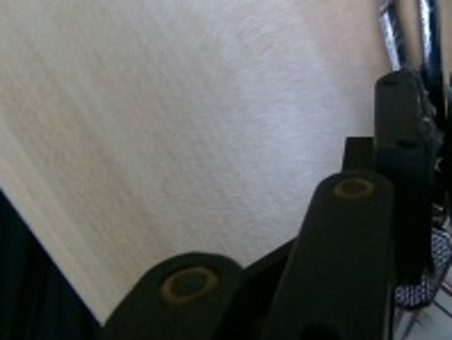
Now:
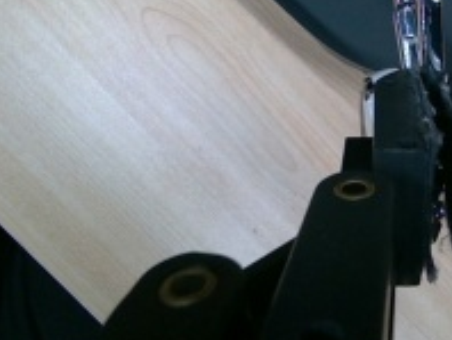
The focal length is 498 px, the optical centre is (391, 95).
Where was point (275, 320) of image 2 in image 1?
on the gripper
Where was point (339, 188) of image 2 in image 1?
on the gripper
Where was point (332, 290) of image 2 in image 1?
on the gripper
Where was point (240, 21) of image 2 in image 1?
out of view
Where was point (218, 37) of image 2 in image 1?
out of view
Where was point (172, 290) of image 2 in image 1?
on the gripper
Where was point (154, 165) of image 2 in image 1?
hidden
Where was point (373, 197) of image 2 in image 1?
on the gripper
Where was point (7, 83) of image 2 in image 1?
out of view
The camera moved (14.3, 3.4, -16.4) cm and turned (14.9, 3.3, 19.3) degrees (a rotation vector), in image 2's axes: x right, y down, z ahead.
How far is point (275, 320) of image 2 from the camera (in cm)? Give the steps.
Match in image 1: it moves with the camera, so can't triangulate
Estimated depth ≈ 5.2 cm
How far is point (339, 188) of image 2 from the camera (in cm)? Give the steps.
Match in image 1: it moves with the camera, so can't triangulate
Estimated depth ≈ 7.5 cm
